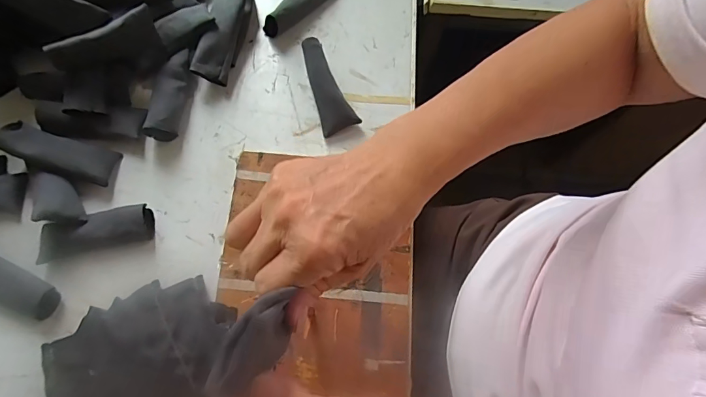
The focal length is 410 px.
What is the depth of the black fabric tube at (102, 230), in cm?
39.3
